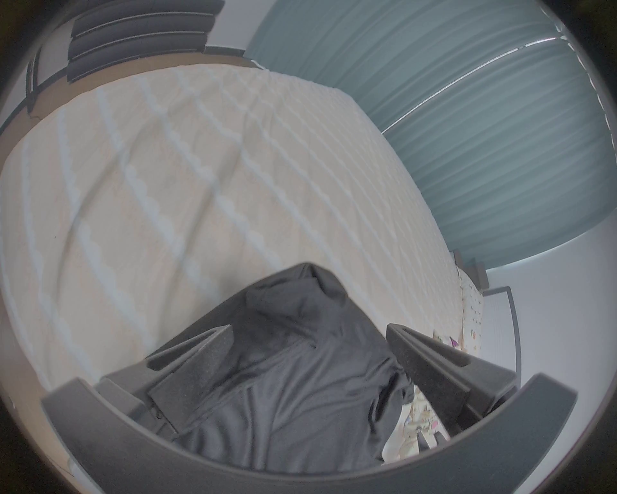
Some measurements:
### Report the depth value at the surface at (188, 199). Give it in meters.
about 0.156 m

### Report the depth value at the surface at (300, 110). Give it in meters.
about 0.361 m

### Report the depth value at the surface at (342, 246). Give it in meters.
about 0.279 m

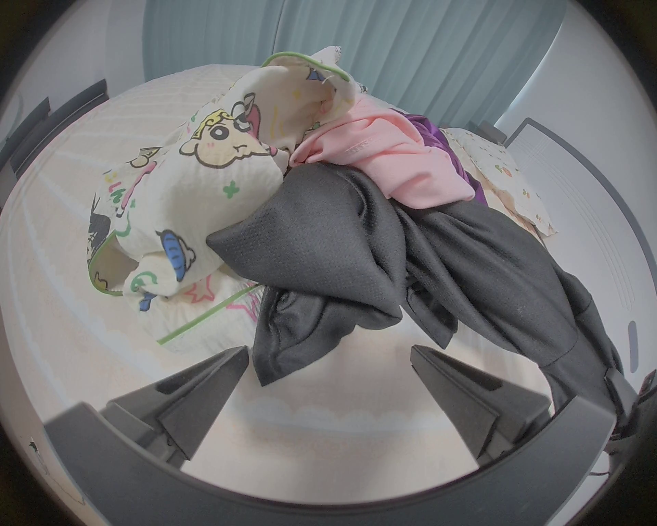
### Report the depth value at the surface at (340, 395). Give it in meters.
about 0.097 m

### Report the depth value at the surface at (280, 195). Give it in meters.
about 0.082 m

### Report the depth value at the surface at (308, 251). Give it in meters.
about 0.084 m

